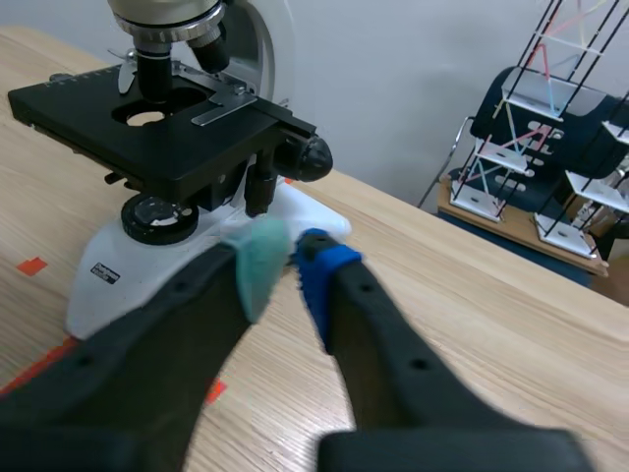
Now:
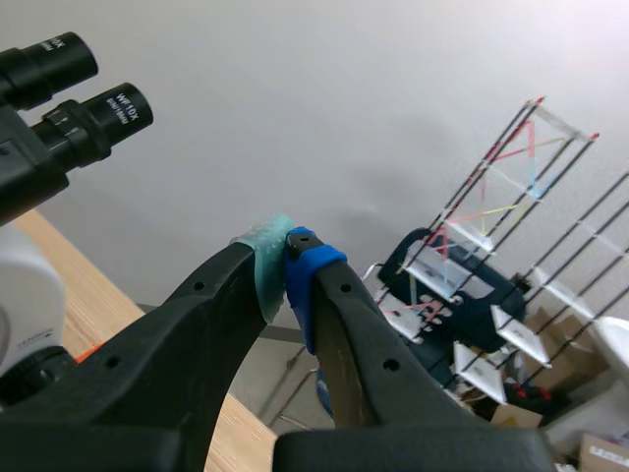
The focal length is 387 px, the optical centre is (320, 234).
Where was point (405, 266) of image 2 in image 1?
[505, 100]
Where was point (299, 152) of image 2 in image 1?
[369, 22]
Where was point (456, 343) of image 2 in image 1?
[567, 172]
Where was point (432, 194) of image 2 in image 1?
[513, 31]
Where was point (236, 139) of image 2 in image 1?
[307, 24]
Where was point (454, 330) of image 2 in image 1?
[560, 166]
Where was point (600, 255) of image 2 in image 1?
out of view
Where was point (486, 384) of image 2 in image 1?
[609, 200]
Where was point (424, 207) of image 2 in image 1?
[505, 50]
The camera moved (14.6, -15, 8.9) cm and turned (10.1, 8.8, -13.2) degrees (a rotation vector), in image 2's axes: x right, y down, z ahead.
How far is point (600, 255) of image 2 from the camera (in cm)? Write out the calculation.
Match in image 1: out of view, so can't triangulate
Estimated depth ≈ 138.0 cm
